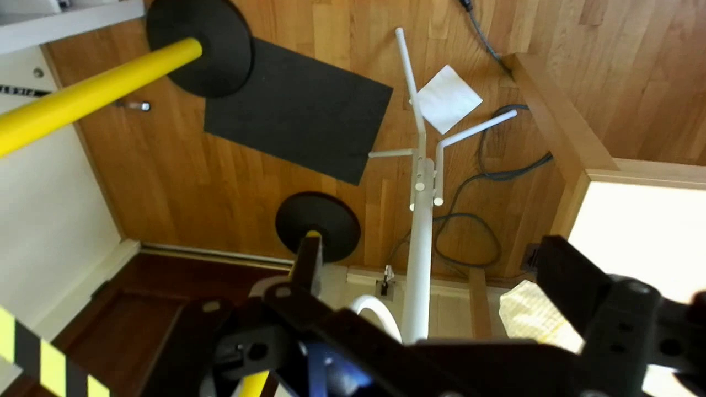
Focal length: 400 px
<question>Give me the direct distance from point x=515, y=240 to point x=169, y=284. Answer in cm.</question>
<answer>141.5 cm</answer>
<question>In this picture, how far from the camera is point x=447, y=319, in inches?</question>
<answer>60.1 in</answer>
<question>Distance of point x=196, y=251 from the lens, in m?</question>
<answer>1.883 m</answer>
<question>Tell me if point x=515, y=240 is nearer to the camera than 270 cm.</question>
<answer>Yes</answer>
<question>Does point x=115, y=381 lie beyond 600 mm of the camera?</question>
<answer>Yes</answer>
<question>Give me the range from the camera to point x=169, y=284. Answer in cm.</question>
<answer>171.3 cm</answer>
